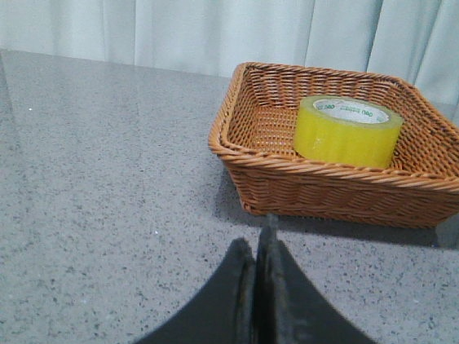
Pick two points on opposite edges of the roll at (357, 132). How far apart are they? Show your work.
True size ≈ 10.4 cm
Opposite edges: (297, 123), (397, 139)
Size in the image = √((397 - 297)² + (139 - 123)²) = 101 px
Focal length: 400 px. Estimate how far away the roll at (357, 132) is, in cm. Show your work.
Distance from the camera = focal length × true size / size in the image = 400 × 10.4 / 101 = 41.2 cm
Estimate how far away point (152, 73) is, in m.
0.729
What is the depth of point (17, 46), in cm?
75.4
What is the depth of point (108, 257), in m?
0.278
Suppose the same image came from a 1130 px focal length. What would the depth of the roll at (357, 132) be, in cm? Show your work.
Distance from the camera = focal length × true size / size in the image = 1130 × 10.4 / 101 = 116.4 cm
